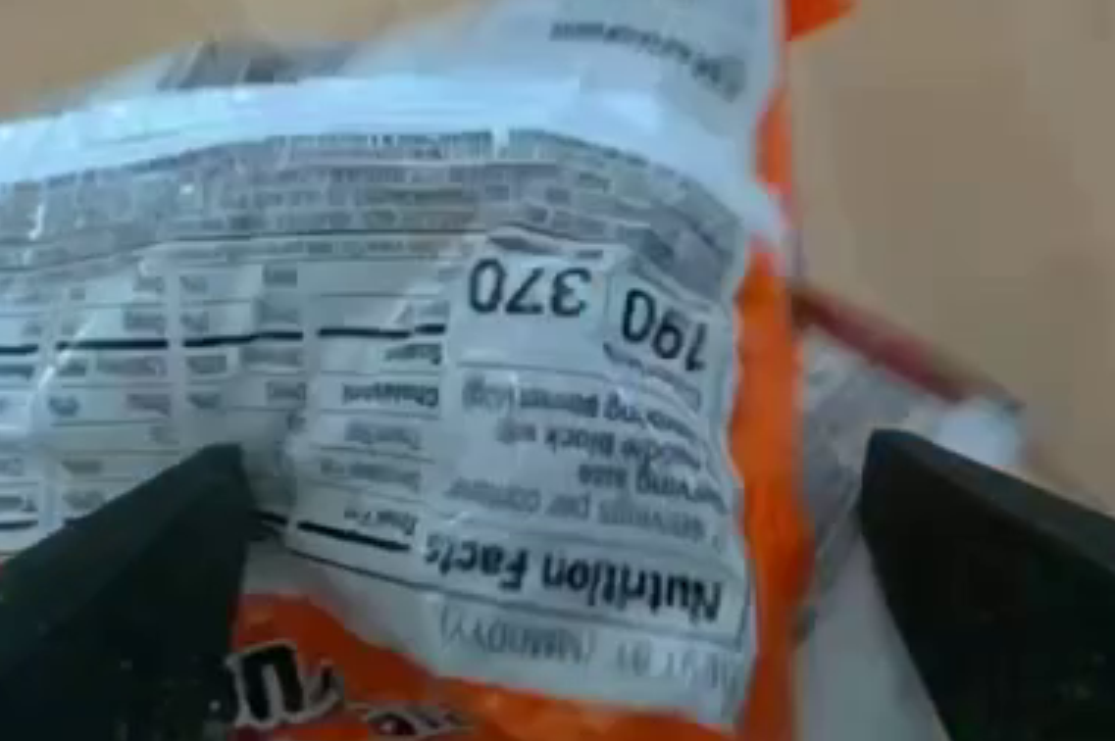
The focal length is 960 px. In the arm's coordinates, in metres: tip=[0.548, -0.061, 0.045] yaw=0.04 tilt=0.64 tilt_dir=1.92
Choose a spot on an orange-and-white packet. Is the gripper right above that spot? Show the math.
Orange-and-white packet: pixel (375, 366)
Spot straight below the gripper: (549, 496)
Error right in the picture ≈ -0.015 m
Error up in the picture ≈ 0.012 m
Picture right, in the arm's axes = (cos(yaw), sin(yaw)) = (cos(0.04), sin(0.04)) = (0.999, 0.040)
Picture up, in the arm's axes = (-sin(yaw), cos(yaw)) = (-0.040, 0.999)
Move = error right * picture right + error up * picture up = -0.015 * (0.999, 0.040) + 0.012 * (-0.040, 0.999) = (-0.015, 0.011) m
Target = tip + move = (0.548, -0.061) + (-0.015, 0.011) = (0.533, -0.050) m
Length of the move = sqrt((-0.015)^2 + 0.011^2) = 0.019 m
Lined up (within 0.02 m)? 0.019 < 0.02, so yes
